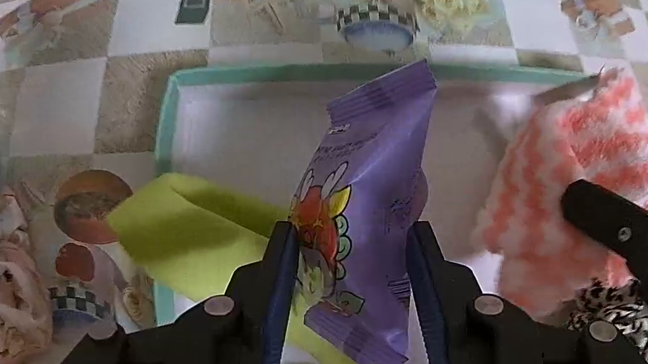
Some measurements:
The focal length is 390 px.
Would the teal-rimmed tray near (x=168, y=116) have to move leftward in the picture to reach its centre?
no

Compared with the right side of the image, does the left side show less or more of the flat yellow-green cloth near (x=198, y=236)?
more

